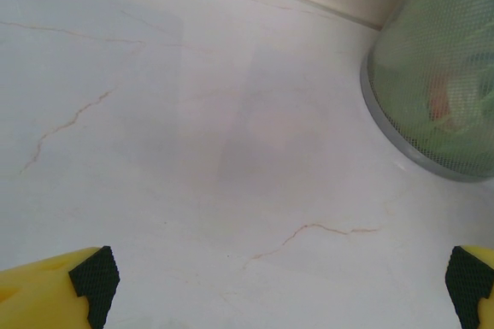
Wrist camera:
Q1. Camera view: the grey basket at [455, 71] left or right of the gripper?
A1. I'm going with right.

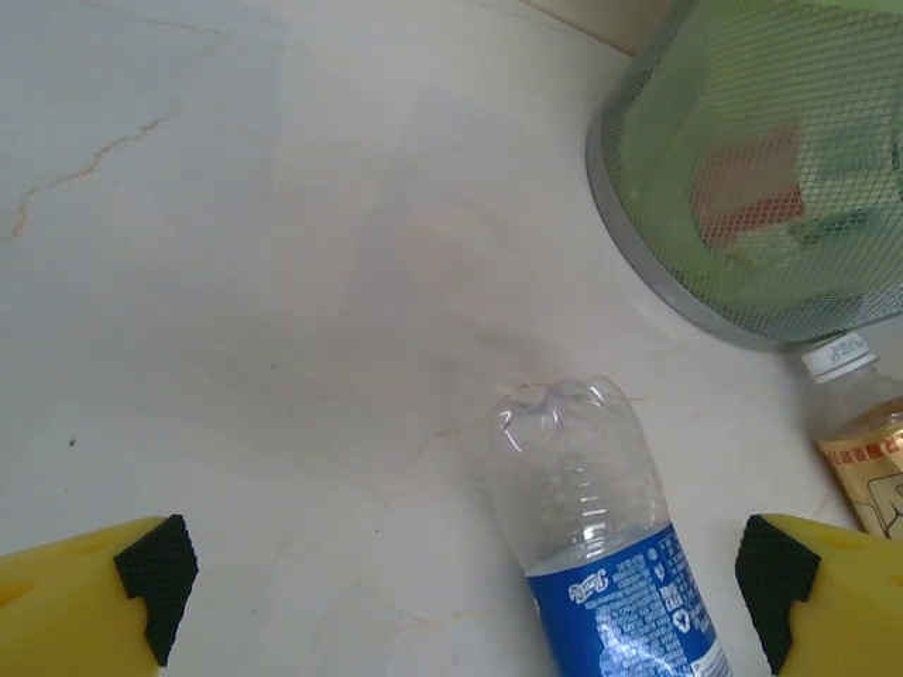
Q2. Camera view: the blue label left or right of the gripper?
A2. I'm going with right.

